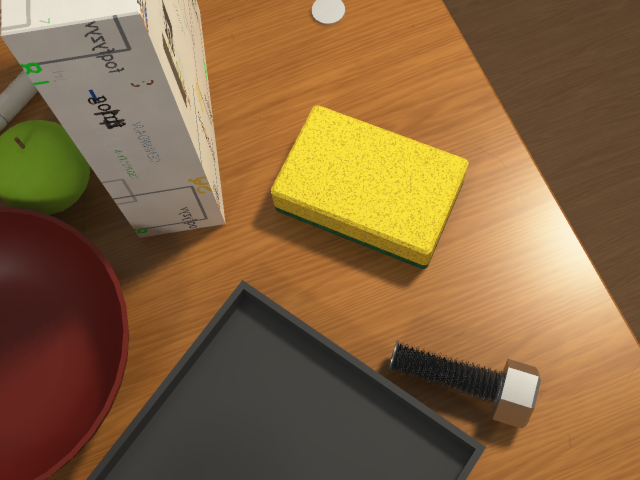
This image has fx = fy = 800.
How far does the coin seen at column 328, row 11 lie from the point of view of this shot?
56.8 centimetres

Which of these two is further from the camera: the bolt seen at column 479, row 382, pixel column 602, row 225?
Pixel column 602, row 225

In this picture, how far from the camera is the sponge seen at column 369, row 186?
48.6 centimetres

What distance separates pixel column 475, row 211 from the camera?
50.8 centimetres

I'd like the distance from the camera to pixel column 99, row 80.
35.1 centimetres

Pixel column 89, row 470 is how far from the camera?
46.0 centimetres

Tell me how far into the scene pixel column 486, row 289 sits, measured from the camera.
48.8 centimetres

